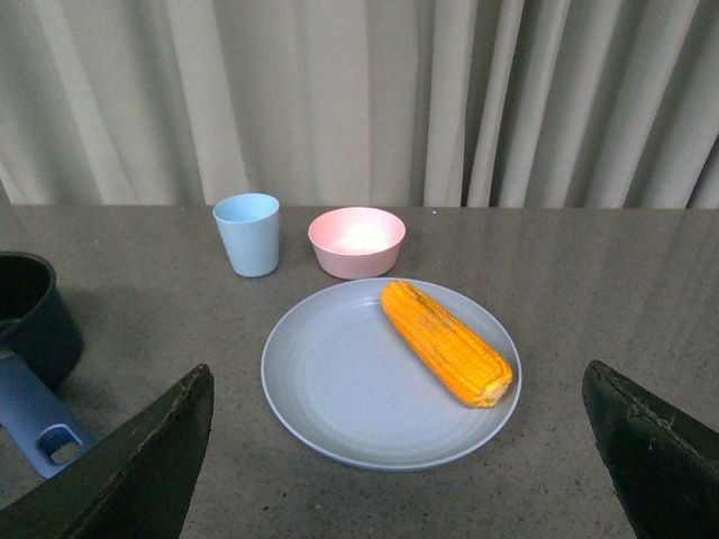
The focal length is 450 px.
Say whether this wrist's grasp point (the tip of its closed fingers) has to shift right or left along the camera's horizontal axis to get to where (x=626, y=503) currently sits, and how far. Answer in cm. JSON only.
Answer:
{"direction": "right", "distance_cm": 4.4}

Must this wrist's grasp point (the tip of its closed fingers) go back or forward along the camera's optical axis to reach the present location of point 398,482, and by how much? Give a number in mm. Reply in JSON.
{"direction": "forward", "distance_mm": 226}

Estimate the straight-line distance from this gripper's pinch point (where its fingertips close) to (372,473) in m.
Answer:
0.264

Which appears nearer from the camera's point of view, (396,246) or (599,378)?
(599,378)

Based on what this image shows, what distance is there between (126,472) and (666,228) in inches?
30.54

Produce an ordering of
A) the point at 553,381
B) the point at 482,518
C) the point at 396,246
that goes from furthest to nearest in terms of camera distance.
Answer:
1. the point at 396,246
2. the point at 553,381
3. the point at 482,518

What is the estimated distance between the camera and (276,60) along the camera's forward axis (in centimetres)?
61.6

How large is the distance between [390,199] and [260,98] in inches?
9.73

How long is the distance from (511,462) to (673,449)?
0.295 meters

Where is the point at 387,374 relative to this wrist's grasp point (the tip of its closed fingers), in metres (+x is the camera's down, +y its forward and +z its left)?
(0.069, 0.308, -0.017)

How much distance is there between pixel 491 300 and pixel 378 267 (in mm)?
135

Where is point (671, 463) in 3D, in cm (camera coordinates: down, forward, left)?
(3.2, 7.5, -5.2)

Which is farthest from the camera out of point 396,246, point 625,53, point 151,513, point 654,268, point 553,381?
point 625,53

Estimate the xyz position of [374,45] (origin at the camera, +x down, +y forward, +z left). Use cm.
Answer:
(-29.4, 56.9, -1.9)

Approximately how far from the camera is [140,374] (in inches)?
16.43

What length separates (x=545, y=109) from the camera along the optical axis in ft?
2.039

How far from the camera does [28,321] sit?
14.25 inches

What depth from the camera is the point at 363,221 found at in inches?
23.52

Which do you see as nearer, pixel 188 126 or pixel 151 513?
pixel 151 513

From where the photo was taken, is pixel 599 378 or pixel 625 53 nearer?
pixel 599 378

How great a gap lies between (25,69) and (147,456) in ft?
2.603

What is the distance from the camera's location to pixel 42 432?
25.5 cm

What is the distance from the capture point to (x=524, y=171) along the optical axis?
0.664 metres

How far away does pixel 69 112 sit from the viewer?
26.27 inches

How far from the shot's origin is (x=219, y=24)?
565 millimetres

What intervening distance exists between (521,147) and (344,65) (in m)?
0.277

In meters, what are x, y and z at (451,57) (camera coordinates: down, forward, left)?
(-0.281, 0.575, -0.118)
